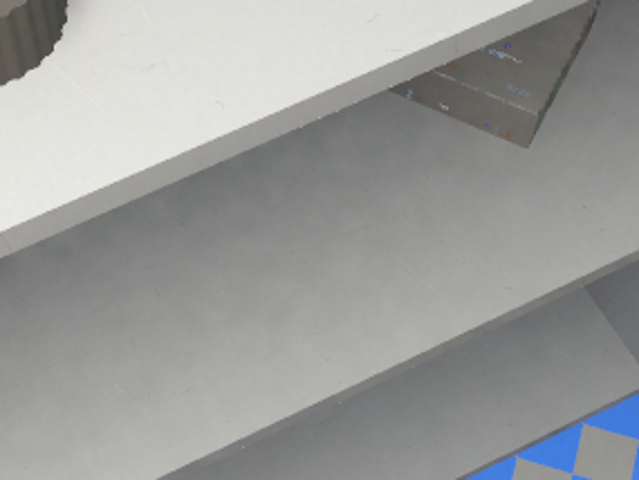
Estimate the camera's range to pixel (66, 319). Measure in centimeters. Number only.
58.2

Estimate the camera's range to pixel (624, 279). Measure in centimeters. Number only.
80.9

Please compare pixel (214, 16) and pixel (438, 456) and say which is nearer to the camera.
pixel (214, 16)

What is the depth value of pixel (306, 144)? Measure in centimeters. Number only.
62.9

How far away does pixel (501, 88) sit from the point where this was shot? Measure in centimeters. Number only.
61.3

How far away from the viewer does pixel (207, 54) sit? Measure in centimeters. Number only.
36.9

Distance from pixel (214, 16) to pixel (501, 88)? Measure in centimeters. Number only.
26.1

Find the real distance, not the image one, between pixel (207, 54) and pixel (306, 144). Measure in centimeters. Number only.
26.1

